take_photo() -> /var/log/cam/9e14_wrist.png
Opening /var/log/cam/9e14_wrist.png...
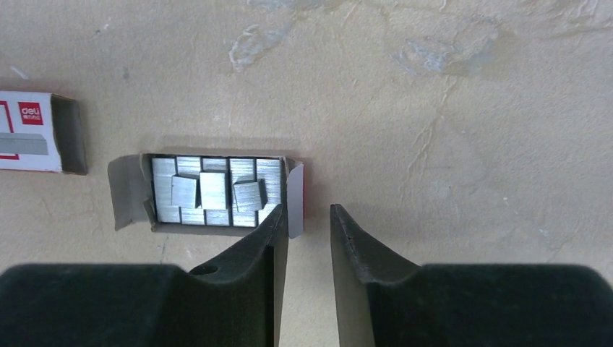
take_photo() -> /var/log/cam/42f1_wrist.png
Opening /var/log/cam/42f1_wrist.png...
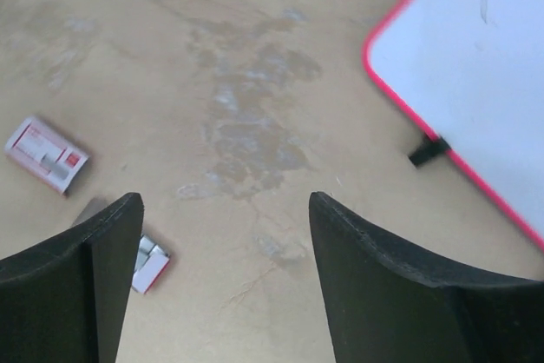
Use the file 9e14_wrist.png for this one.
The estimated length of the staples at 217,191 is 1.9 centimetres.
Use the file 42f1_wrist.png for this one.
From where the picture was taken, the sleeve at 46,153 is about 32.1 centimetres away.
